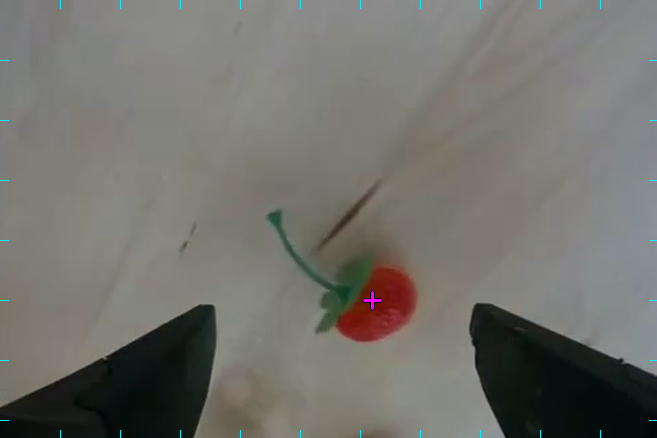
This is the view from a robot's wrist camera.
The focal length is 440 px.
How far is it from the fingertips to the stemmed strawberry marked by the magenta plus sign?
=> 29 millimeters
